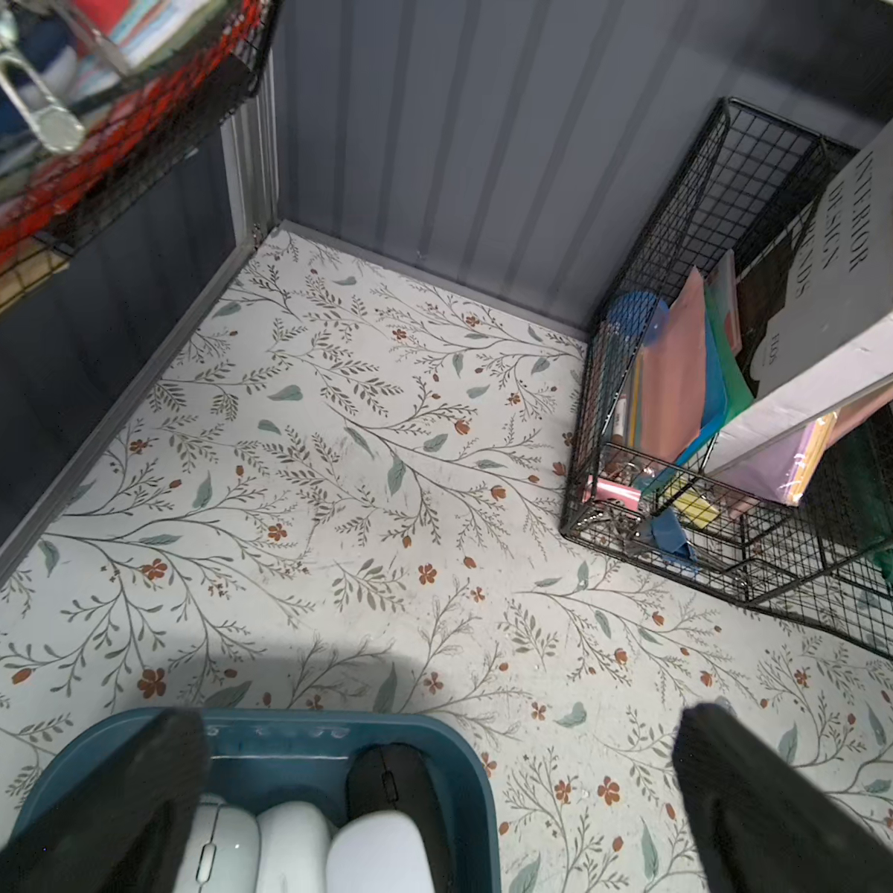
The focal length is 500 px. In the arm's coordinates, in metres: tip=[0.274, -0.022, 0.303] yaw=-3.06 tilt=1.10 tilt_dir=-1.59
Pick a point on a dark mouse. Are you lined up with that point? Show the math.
Dark mouse: pixel (388, 774)
Where the gripper would land if it went straight down: (345, 799)
Error right in the image ~ 0.025 m
Error up in the image ~ 0.012 m
Image right, in the arm's axes = (cos(yaw), sin(yaw)) = (cos(-3.06), sin(-3.06)) = (-0.997, -0.082)
Image up, in the arm's axes = (-sin(yaw), cos(yaw)) = (0.082, -0.997)
Move = error right * image right + error up * image up = 0.025 * (-0.997, -0.082) + 0.012 * (0.082, -0.997) = (-0.024, -0.014) m
New position = tip + move = (0.274, -0.022) + (-0.024, -0.014) = (0.250, -0.036) m
Length of the move = sqrt((-0.024)**2 + (-0.014)**2) = 0.028 m
Lined up (within 0.02 m)? 0.028 >= 0.02, so no
